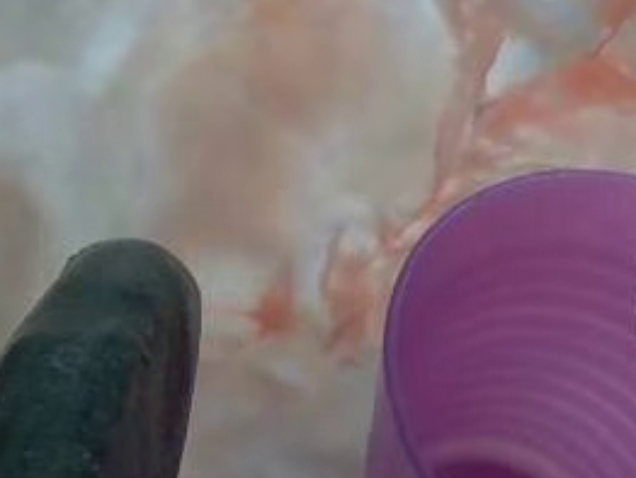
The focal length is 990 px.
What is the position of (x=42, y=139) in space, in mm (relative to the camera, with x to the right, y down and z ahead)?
(-72, -26, 259)

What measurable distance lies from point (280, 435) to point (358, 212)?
67 mm

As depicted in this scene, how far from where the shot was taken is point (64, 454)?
2.52 inches

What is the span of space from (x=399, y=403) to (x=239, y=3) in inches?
7.88

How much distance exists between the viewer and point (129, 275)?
0.297 feet

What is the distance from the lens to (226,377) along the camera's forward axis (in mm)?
223

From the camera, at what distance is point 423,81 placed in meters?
0.290

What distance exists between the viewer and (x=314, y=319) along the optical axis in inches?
9.27

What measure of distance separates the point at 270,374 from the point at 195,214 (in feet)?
0.161

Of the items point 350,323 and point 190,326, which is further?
point 350,323

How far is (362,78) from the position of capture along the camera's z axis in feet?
0.945

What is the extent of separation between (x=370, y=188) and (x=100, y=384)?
0.196 metres

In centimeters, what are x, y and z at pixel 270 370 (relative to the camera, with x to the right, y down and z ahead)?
(-1.1, 3.0, 22.6)

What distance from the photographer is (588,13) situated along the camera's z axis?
1.054 ft

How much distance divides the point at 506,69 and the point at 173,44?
0.101 meters

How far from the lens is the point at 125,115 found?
26.7cm

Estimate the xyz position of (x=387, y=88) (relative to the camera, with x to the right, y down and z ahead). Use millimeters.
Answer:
(20, -44, 287)

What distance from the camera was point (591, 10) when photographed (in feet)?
1.058

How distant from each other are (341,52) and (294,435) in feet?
0.415
